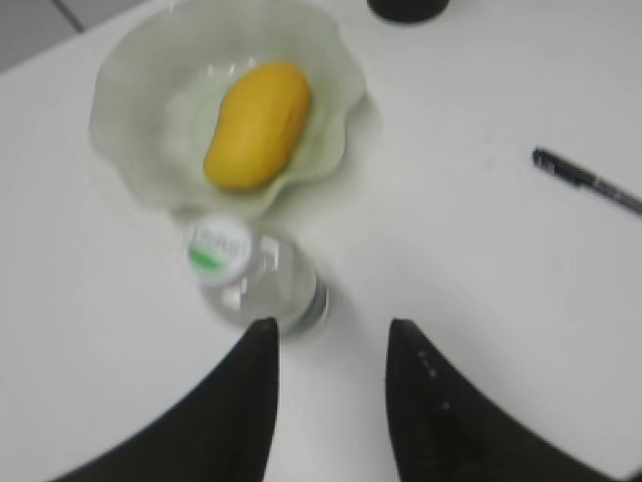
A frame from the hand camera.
Operator: In this wrist-cam shot, is the mango located at column 264, row 107 right of the fingers? Answer yes or no.
Robot: No
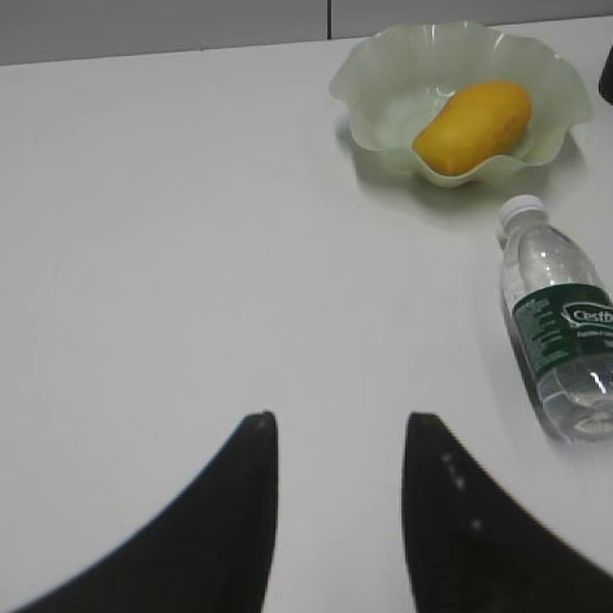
Operator: In this wrist-cam shot, is the bottle located at column 594, row 390 right of the fingers? Answer yes or no.
Robot: Yes
